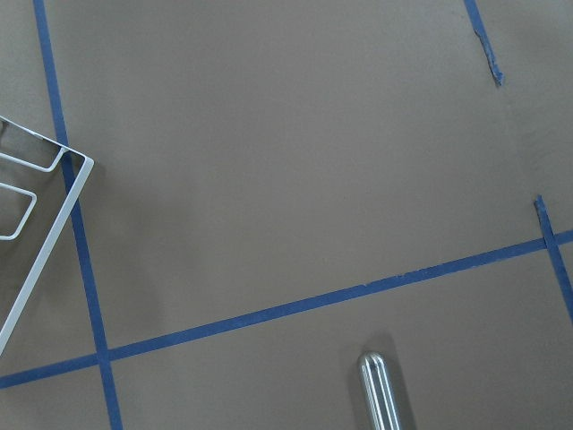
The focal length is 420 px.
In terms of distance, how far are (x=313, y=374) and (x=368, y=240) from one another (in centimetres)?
12.3

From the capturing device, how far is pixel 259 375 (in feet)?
1.164

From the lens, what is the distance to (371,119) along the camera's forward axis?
38.0 centimetres

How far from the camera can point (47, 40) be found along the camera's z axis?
0.399 meters

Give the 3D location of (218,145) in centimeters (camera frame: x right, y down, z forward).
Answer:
(-6.3, -6.6, 38.1)

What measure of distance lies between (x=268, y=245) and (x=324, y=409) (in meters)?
0.146

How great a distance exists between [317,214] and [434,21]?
0.703 feet

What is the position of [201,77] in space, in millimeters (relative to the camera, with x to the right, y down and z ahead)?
(-80, -131, 390)

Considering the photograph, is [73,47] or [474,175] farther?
[73,47]

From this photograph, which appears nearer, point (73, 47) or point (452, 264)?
point (452, 264)

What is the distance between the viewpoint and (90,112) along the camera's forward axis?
0.389 m

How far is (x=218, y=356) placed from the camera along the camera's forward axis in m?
0.358

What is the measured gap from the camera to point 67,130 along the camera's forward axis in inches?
15.23

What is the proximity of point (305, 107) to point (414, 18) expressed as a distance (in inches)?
5.27

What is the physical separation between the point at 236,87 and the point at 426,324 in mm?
272

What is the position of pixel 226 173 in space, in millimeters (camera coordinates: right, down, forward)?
(-54, -40, 377)

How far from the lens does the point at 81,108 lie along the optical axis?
0.389 m

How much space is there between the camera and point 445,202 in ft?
1.211

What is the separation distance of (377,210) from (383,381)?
0.143 metres

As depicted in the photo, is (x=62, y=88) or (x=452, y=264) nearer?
(x=452, y=264)

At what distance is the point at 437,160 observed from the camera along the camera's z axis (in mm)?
374
